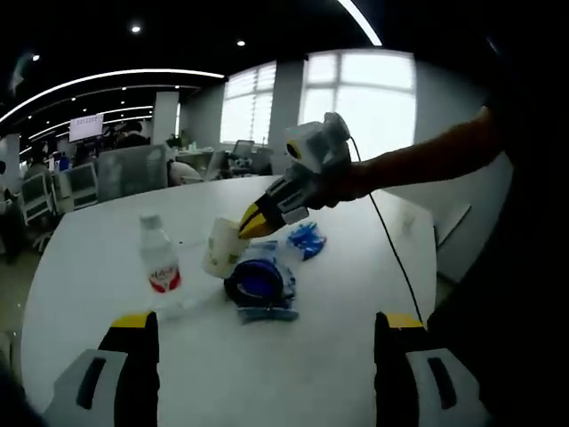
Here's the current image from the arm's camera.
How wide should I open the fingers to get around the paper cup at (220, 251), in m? 0.058 meters
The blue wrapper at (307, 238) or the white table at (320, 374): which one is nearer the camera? the white table
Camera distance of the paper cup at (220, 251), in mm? 279 millimeters
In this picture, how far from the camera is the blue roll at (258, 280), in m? 0.359 meters
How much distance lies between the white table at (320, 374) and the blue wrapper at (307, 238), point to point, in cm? 36.5 centimeters
